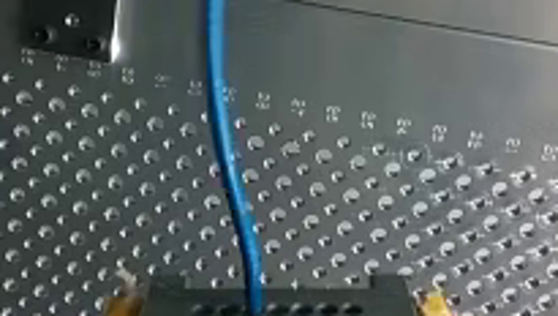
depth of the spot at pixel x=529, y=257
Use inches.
It's 18.3 in away.
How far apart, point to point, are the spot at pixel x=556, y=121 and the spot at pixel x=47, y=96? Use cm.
Around 28.8 cm.
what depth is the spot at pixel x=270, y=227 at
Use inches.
Depth: 19.0 in.
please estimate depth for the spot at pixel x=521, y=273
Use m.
0.468 m, roughly.
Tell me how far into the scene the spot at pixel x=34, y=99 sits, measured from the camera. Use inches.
It's 19.0 in away.
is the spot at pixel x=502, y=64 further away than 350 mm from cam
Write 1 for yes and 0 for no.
1
